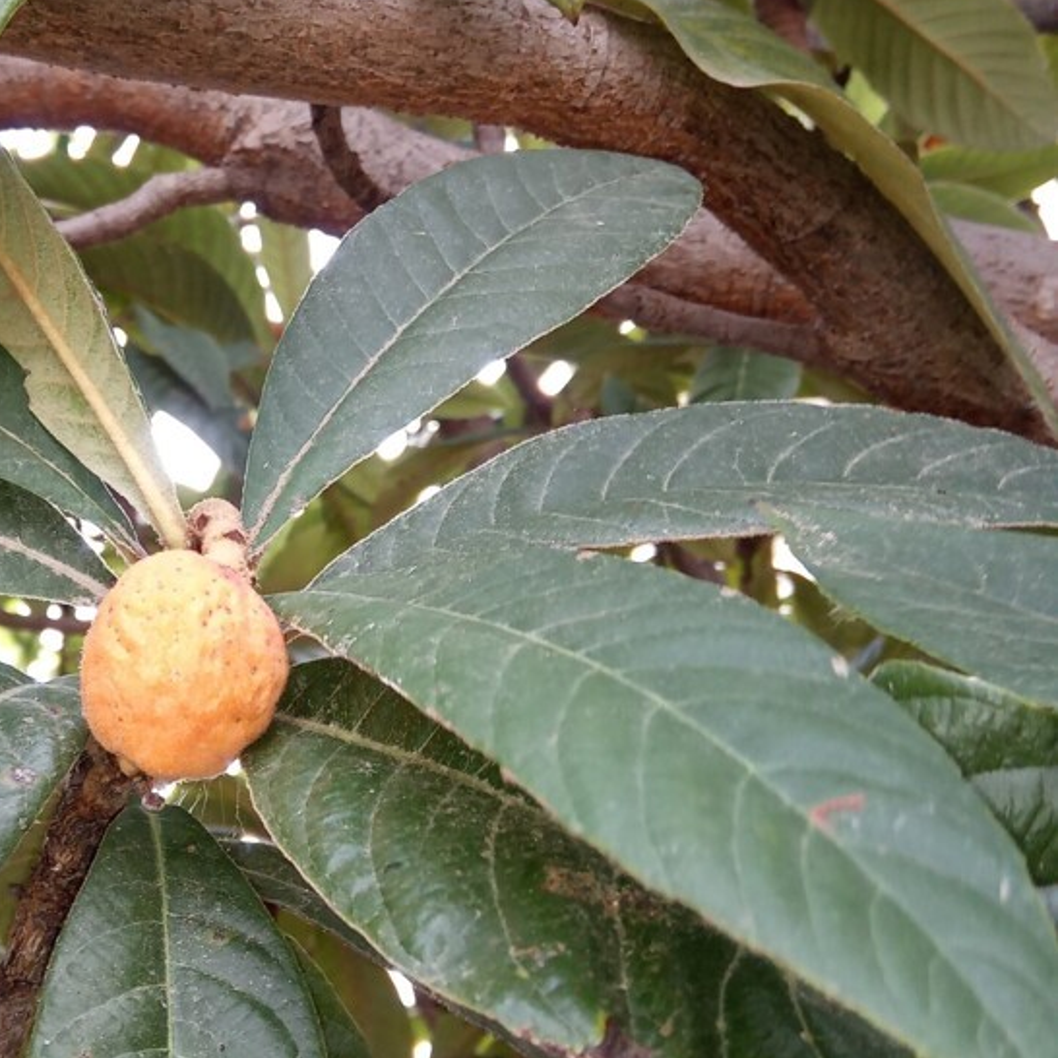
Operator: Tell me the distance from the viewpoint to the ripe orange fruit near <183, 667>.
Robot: approx. 433 millimetres
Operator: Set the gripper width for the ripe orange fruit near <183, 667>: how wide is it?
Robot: approx. 38 millimetres
